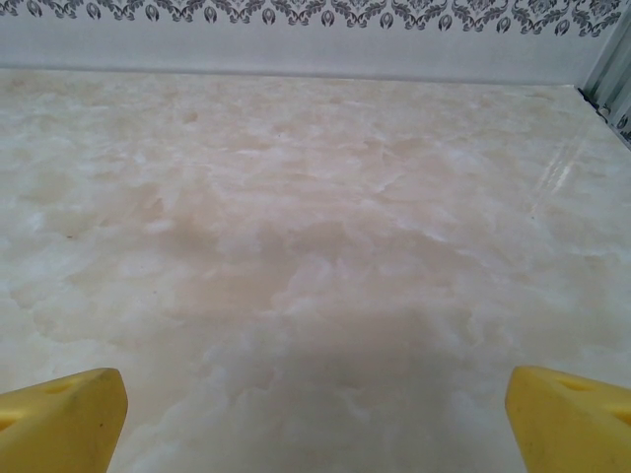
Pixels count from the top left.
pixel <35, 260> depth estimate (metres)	0.226
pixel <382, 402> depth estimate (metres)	0.177
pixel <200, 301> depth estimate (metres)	0.210
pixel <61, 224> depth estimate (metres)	0.246
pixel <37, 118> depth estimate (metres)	0.330
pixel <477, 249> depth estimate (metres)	0.242
